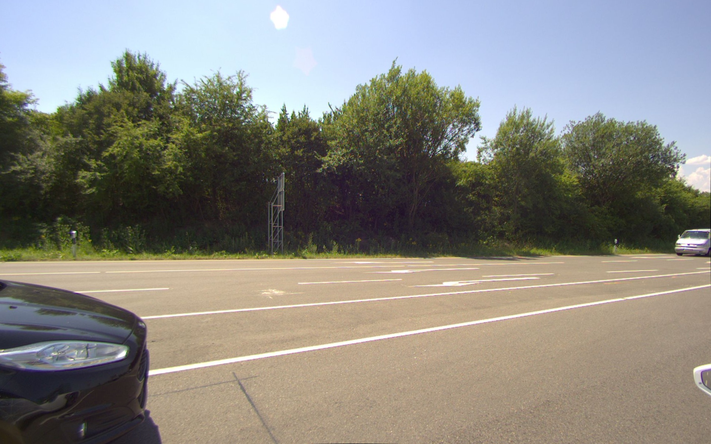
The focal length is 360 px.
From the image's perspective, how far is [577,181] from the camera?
1335 inches

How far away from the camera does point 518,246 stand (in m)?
28.3

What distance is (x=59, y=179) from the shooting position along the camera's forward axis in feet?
62.2

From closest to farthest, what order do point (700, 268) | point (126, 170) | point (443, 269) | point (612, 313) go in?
point (612, 313)
point (443, 269)
point (700, 268)
point (126, 170)

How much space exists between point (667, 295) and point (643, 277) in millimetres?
3742

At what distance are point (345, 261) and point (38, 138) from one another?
62.8 feet

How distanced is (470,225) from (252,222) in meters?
16.7

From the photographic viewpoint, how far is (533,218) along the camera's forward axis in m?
32.2

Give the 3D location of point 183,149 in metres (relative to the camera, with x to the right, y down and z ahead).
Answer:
(-10.51, -4.35, 21.88)

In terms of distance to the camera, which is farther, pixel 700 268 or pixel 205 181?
pixel 205 181

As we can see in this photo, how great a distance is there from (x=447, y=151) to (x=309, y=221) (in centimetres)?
1212

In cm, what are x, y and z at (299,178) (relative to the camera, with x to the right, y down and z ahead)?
(-385, -287, 2382)

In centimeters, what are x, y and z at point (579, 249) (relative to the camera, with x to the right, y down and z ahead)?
(1536, 163, 2531)

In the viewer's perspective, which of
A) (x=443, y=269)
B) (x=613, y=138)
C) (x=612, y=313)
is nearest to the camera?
(x=612, y=313)

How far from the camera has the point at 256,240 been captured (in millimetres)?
21233

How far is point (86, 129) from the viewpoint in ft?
64.4

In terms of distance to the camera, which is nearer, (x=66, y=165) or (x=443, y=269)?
(x=443, y=269)

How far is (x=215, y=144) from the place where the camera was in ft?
69.9

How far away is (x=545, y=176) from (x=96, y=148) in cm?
3010

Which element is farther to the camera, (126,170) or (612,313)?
(126,170)

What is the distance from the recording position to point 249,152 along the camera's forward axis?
22.5 meters

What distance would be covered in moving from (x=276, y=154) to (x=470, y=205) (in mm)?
15250

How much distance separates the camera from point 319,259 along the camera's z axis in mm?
15552
